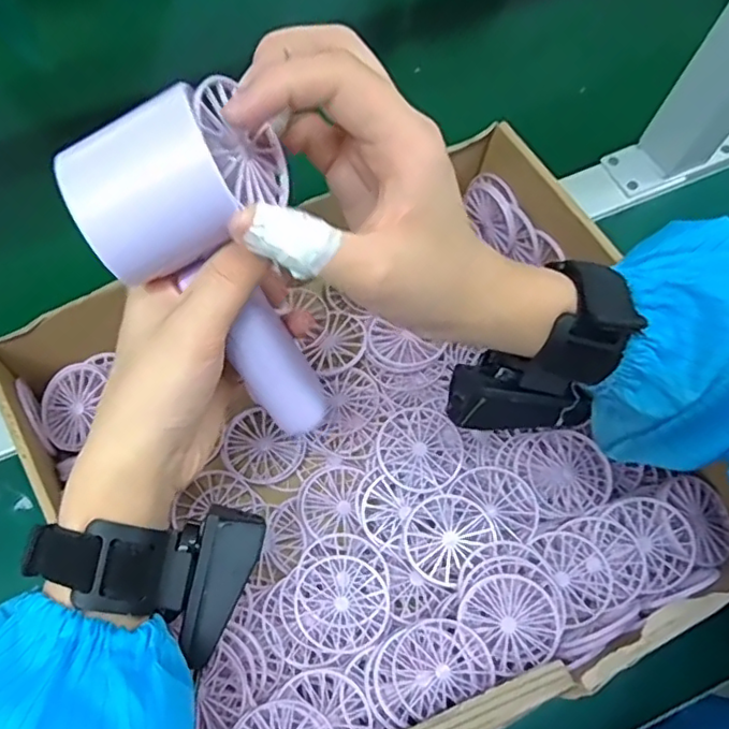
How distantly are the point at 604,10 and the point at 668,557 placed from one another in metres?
0.668

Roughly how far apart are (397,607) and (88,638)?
0.181m

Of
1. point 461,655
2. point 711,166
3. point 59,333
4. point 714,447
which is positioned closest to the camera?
point 714,447

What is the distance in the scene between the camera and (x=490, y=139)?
1.441ft

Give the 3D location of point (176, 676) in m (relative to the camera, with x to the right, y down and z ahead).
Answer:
(-0.077, 0.129, 0.237)

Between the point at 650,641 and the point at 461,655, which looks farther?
the point at 461,655

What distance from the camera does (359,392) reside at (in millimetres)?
408

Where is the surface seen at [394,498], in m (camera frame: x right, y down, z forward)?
(0.016, 0.081, 0.366)

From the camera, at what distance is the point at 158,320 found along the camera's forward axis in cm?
24.9

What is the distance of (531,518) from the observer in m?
0.364

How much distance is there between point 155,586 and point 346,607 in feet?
0.385

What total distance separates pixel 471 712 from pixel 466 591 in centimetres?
6.5

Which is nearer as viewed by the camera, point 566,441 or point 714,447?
point 714,447

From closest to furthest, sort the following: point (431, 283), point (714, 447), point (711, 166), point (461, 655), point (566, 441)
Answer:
point (431, 283) → point (714, 447) → point (461, 655) → point (566, 441) → point (711, 166)

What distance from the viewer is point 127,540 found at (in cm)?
23.3

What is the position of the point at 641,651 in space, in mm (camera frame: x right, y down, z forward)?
(124, 131, 288)

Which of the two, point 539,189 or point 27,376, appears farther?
point 539,189

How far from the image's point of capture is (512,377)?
0.322 m

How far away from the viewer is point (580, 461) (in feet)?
1.272

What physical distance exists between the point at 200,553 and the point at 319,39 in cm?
21.1

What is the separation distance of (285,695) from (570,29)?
0.792 meters

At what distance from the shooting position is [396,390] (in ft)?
1.334

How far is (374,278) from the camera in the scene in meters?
0.242
